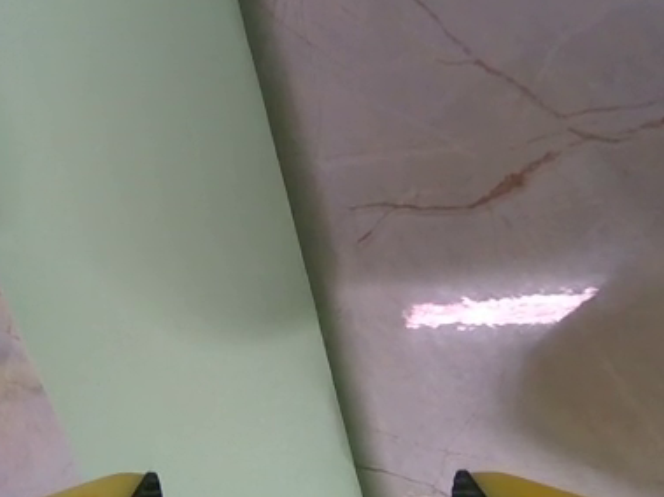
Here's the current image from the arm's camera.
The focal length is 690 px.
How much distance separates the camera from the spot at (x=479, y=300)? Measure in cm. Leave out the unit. 9.4
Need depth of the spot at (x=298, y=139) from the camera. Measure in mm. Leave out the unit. 98
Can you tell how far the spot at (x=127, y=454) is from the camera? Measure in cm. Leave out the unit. 16.6
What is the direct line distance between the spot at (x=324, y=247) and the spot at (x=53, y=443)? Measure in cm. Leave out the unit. 12.4
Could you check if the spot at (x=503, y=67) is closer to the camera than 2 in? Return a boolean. false
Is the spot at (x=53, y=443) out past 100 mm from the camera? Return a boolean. true
